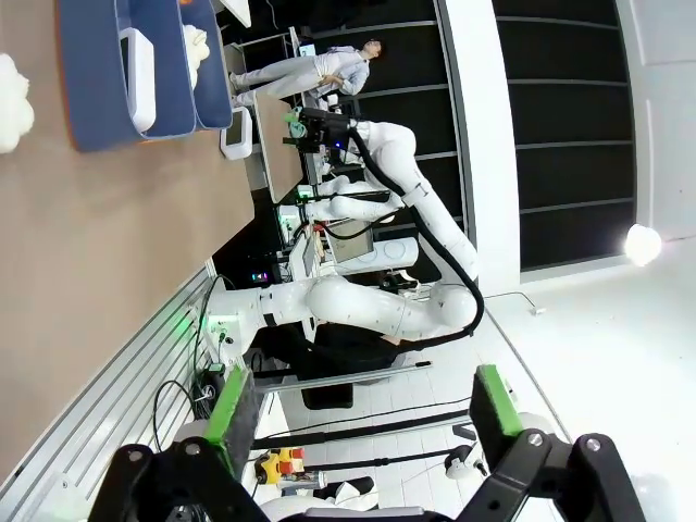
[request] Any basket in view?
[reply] Yes.
